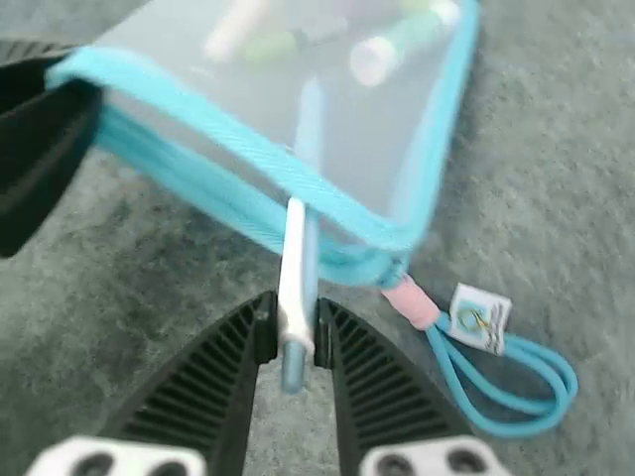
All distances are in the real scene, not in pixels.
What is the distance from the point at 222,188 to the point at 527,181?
0.180 metres

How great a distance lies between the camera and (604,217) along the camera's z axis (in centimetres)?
25.3

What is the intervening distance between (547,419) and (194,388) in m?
0.200

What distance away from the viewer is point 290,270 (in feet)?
0.445

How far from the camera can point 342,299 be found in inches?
9.14

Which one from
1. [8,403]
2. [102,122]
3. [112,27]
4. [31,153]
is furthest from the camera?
[112,27]

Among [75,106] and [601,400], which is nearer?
[75,106]

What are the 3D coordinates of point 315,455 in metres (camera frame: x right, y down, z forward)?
(-0.006, 0.105, 0.216)

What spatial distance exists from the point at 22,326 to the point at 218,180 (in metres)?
0.143

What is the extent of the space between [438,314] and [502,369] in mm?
44

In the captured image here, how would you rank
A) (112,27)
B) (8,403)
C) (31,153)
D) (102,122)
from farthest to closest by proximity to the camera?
(112,27) → (8,403) → (102,122) → (31,153)

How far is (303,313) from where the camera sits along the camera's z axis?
0.426 feet

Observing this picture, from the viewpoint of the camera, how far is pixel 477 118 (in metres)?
0.262

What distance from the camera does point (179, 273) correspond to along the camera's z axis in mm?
230

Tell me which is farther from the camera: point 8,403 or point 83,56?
point 8,403

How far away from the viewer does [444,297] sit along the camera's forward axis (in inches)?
9.34

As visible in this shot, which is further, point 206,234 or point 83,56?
point 206,234

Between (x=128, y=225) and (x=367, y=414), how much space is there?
0.612ft

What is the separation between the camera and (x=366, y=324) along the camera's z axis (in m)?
0.118

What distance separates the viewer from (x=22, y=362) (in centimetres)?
21.6

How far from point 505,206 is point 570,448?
12.8 cm

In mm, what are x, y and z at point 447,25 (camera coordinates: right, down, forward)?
(67, -117, 248)

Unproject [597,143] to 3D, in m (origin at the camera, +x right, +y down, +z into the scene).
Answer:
(0.159, -0.056, 0.263)
